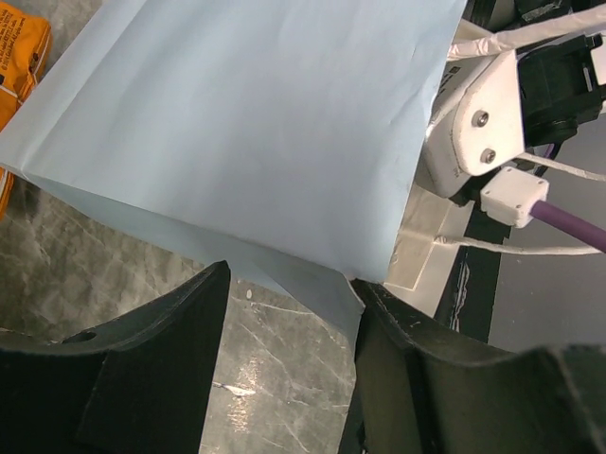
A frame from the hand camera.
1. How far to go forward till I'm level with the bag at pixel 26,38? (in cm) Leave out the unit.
20.8
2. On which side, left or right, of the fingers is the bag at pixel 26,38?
left
